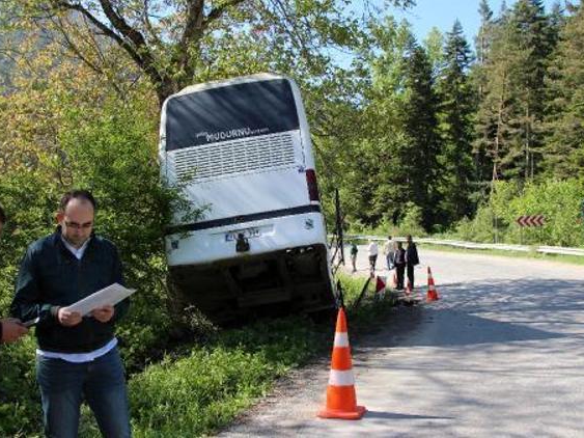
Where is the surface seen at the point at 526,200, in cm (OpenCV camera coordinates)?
(1360, -105, 3986)

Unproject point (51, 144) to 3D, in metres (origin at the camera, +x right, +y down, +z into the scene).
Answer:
(-6.25, -1.93, 18.02)

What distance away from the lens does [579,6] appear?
2043 inches

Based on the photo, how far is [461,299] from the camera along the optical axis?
640 inches

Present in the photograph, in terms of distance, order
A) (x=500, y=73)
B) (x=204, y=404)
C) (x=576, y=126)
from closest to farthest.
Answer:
(x=204, y=404) < (x=576, y=126) < (x=500, y=73)

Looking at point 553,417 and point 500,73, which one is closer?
point 553,417

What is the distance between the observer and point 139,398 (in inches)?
285

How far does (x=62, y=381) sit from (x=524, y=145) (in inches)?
2272

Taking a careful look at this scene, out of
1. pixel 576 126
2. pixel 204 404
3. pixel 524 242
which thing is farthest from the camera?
pixel 576 126

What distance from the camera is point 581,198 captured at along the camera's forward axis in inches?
1390

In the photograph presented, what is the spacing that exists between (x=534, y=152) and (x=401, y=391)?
5290cm

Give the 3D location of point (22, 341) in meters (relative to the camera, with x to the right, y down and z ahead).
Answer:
(-4.18, 1.90, 10.75)

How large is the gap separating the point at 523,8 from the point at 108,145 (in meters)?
57.9

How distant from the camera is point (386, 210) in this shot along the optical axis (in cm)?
6012

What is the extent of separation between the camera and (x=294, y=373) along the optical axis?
850cm

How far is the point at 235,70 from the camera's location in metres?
14.9

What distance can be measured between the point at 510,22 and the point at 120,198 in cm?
5859

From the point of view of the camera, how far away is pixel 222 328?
38.6 feet

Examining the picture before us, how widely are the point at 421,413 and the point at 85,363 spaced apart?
346 centimetres

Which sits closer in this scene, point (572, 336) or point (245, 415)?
point (245, 415)

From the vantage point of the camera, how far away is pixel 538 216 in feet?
116

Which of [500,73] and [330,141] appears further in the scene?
[500,73]

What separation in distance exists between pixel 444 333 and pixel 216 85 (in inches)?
211
